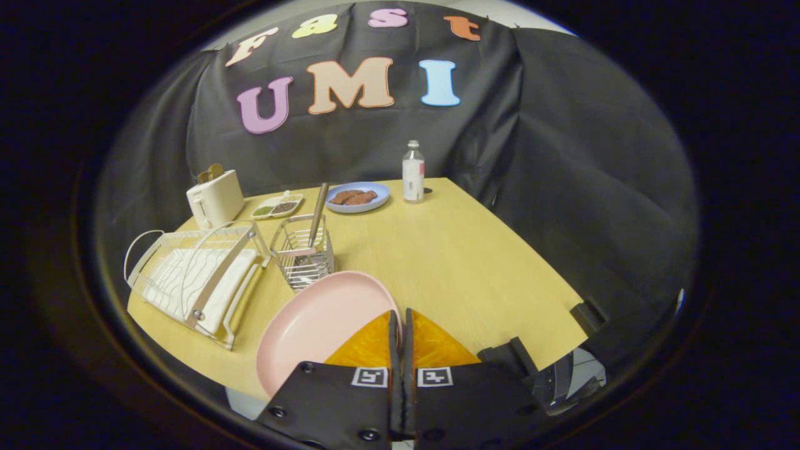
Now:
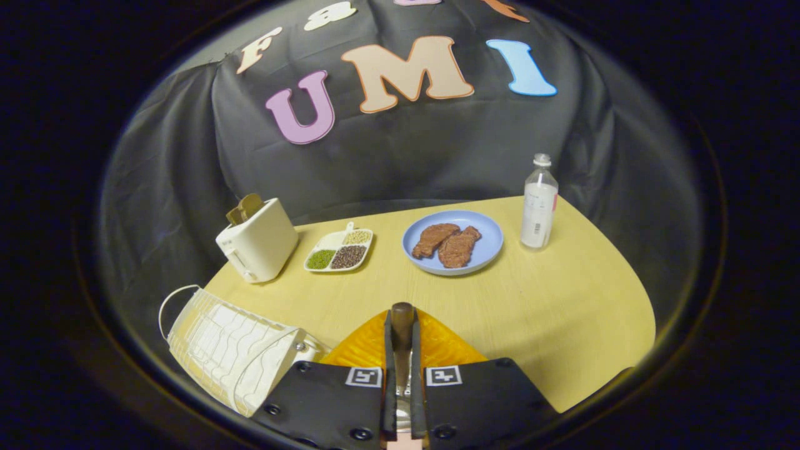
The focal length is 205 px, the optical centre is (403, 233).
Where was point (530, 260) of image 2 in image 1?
[408, 209]
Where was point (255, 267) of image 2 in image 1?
[214, 216]
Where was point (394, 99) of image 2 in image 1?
[333, 105]
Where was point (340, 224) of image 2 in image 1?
[279, 193]
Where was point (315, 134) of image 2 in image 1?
[269, 126]
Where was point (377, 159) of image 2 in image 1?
[312, 149]
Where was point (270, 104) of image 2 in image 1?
[241, 97]
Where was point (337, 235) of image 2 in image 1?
[276, 198]
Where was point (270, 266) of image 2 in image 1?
[225, 217]
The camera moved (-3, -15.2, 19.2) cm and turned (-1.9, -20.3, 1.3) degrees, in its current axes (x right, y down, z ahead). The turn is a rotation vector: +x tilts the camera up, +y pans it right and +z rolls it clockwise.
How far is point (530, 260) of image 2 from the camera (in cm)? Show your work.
Same point in image 1: (408, 209)
Lens distortion: too large to triangulate
Depth by eye ≈ 30.4 cm
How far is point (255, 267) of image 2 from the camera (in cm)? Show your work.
Same point in image 1: (214, 216)
Lens distortion: too large to triangulate
Depth by eye ≈ 39.1 cm
